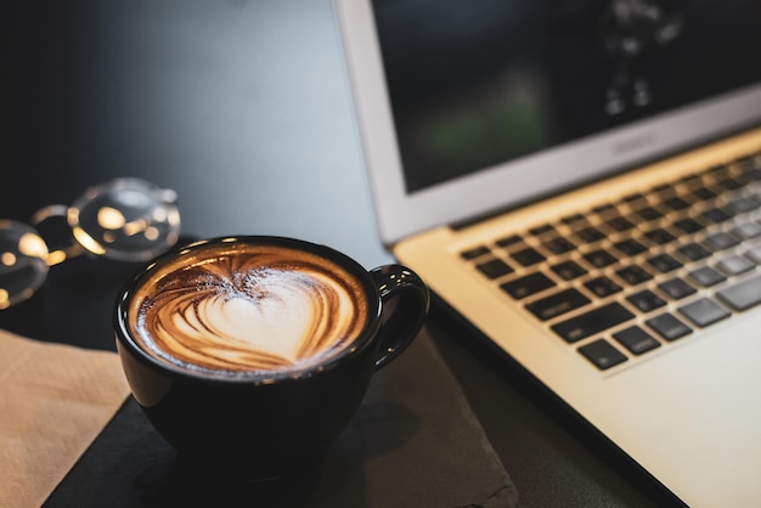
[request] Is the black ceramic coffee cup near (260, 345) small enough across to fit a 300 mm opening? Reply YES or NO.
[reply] YES
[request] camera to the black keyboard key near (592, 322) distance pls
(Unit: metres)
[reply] Estimated at 0.61 m.
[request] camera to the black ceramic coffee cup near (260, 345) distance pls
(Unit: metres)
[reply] That's 0.50 m.
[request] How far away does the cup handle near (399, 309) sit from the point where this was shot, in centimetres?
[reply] 55 cm.
